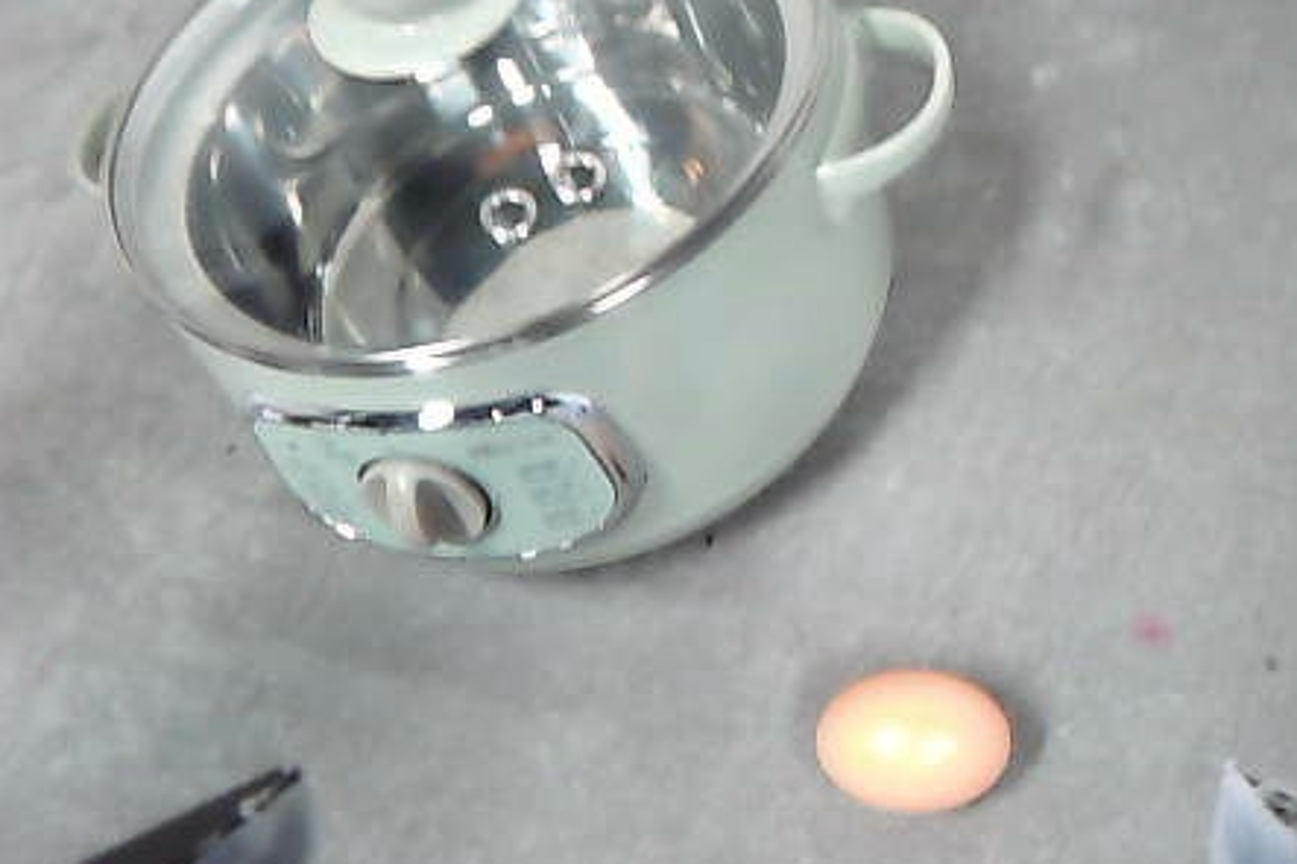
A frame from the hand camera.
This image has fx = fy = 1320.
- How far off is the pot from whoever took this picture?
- ~50.4 centimetres
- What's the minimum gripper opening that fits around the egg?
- ~6.0 centimetres
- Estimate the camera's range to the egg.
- ~38.6 centimetres
